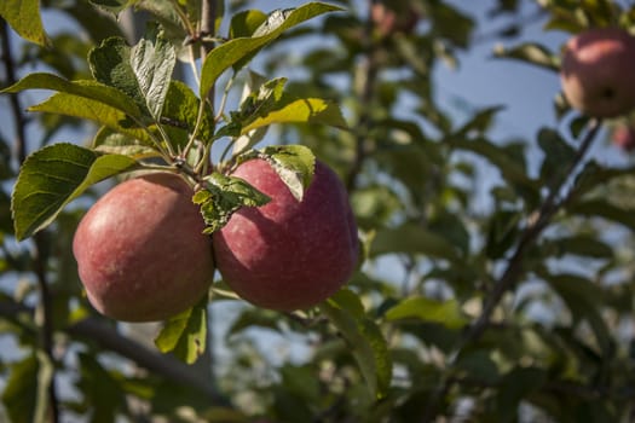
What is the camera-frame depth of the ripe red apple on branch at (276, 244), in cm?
84.2
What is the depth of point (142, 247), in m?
0.842
